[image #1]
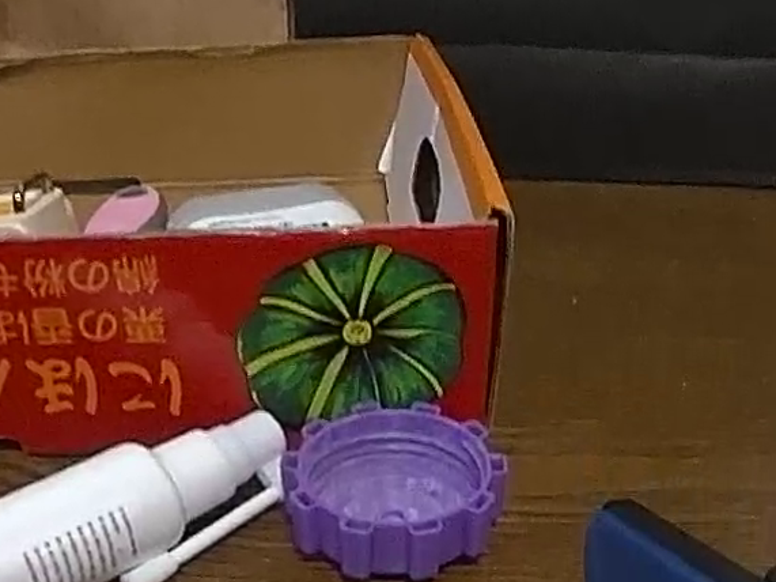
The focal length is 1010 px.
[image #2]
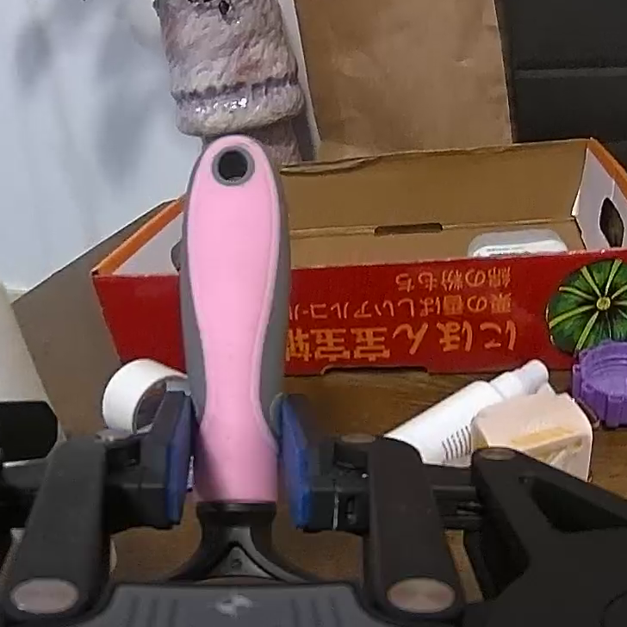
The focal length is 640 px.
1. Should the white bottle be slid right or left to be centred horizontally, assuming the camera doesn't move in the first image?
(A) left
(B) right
B
